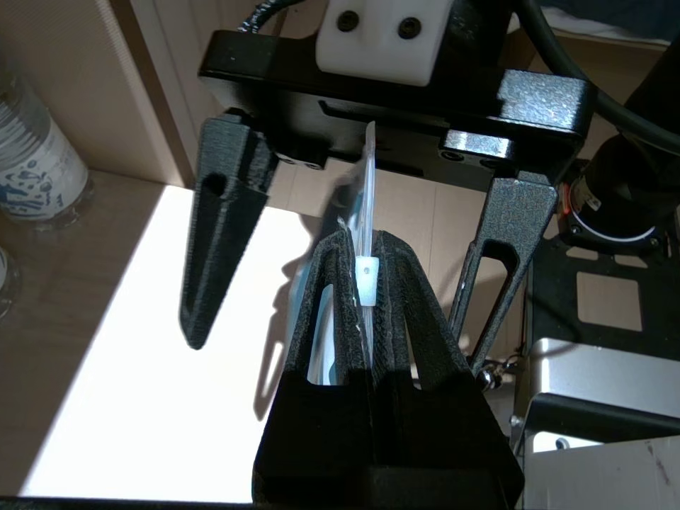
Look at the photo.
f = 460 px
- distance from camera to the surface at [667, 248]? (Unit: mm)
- Roughly 479 mm from the viewpoint.
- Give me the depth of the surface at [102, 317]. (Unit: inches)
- Its depth is about 12.7 in.
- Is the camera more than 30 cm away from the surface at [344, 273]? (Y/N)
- N
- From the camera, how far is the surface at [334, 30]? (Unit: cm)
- I'd estimate 11.8 cm.
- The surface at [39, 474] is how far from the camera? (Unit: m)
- Estimated at 0.274 m.
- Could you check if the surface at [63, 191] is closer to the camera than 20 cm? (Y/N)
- N
